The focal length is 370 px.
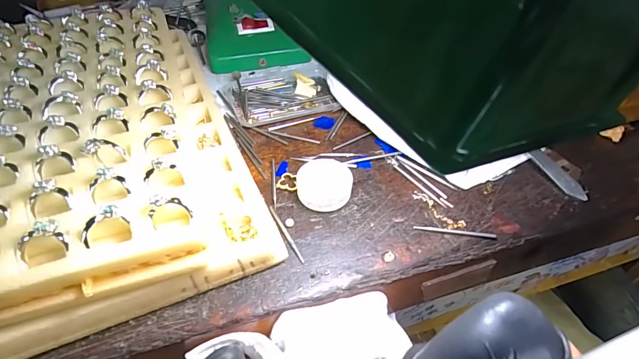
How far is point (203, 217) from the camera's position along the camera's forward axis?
18.7 centimetres

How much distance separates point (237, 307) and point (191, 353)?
0.091 ft

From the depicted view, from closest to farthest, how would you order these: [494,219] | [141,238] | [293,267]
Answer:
[141,238] < [293,267] < [494,219]

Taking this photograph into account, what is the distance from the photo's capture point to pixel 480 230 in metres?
0.210

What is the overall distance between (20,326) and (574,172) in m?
0.305

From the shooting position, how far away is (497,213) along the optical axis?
218 millimetres

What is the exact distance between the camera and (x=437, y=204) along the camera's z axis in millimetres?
223

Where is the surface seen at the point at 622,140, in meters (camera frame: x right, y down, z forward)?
(0.212, -0.027, 0.262)

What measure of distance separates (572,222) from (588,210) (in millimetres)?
14

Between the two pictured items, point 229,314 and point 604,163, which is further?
point 604,163

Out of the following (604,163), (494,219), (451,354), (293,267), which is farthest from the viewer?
(604,163)

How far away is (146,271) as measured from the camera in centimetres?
16.2

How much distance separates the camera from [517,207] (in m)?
0.222

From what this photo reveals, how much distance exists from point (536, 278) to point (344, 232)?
0.604ft

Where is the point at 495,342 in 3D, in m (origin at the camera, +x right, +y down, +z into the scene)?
(0.043, 0.040, 0.092)

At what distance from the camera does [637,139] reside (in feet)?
0.857

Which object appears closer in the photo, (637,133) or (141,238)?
(141,238)

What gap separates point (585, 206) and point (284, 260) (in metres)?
0.179

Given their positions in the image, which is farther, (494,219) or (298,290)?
(494,219)

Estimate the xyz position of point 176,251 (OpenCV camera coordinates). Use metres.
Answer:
(-0.063, 0.032, 0.166)

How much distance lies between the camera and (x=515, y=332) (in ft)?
0.304

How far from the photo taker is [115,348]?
163 mm

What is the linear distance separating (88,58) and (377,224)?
0.744ft
